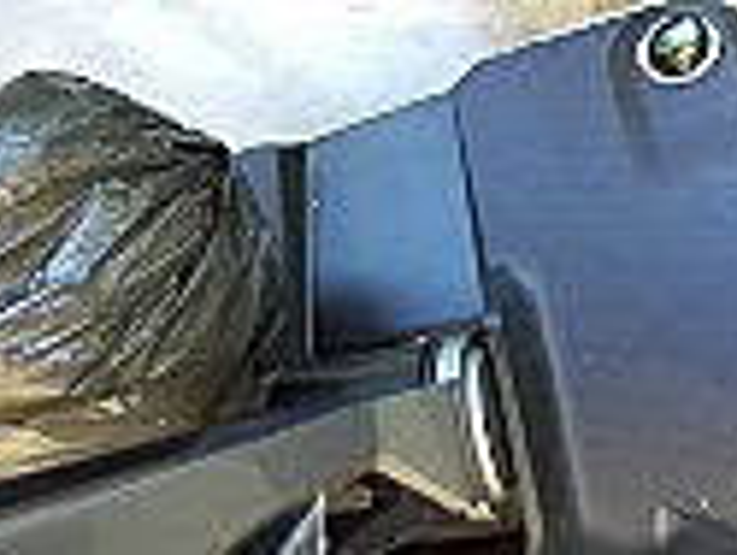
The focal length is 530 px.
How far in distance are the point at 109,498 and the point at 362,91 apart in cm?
74.5

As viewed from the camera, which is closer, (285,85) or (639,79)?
(639,79)

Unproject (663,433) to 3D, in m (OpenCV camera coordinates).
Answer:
(0.199, 0.106, 0.342)

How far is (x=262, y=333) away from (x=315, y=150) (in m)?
0.235

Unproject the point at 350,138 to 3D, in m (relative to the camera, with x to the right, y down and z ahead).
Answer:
(-0.017, -0.137, 0.531)

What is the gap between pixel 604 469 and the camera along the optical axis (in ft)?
1.140

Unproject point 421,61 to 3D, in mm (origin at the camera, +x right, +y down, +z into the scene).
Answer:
(79, -316, 776)

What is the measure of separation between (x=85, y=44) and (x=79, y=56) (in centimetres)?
2.6

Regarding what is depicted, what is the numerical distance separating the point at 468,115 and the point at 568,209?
12.5cm

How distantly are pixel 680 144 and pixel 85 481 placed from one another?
1.352 ft

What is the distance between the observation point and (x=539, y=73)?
43.0cm

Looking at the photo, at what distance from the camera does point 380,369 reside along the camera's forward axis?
348mm

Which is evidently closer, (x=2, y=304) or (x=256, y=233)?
(x=2, y=304)

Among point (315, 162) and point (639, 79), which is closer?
point (639, 79)

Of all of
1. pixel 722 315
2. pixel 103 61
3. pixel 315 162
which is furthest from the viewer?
pixel 103 61

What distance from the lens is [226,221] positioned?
354 mm

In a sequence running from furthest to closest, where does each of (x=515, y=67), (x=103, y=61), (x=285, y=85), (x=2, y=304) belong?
(x=103, y=61)
(x=285, y=85)
(x=515, y=67)
(x=2, y=304)

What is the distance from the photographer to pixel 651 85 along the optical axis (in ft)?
1.280

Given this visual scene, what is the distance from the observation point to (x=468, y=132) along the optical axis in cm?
45.2

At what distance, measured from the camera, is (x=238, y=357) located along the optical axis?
1.179ft

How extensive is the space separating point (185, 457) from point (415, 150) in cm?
35.6

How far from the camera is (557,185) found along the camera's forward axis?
15.98 inches

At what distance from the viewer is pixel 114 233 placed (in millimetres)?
303
